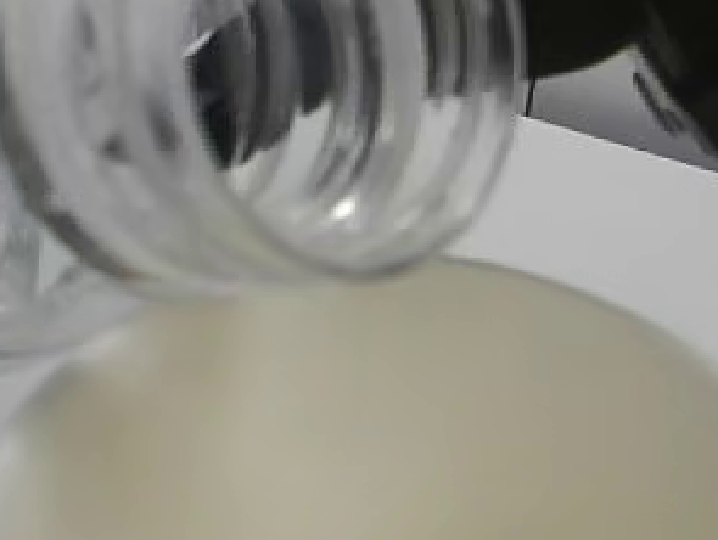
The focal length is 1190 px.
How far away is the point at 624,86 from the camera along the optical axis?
0.73 meters

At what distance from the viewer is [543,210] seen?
65.1 centimetres

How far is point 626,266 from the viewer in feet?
2.01

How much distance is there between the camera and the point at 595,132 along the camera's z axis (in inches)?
29.72

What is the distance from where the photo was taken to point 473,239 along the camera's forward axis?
2.028 feet

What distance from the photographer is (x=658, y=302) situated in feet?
1.93

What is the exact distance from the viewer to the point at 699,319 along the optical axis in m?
0.58
